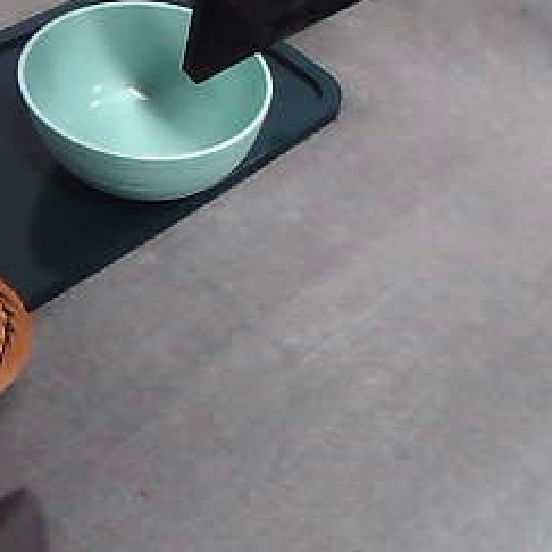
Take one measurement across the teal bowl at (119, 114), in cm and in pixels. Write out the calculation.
True size ≈ 12.0 cm
Edges: (39, 32), (239, 162)
Size in pixels = √((239 − 39)² + (162 − 32)²) = 239 px
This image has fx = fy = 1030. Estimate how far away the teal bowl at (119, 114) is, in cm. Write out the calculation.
Distance from the camera = focal length × true size ÷ size in pixels = 1030 × 12.0 ÷ 239 = 51.7 cm
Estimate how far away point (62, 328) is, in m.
0.472
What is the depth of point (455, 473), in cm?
46.8
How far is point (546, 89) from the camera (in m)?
0.675
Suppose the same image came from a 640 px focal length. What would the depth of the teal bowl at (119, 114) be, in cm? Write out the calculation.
Distance from the camera = focal length × true size ÷ size in pixels = 640 × 12.0 ÷ 239 = 32.1 cm
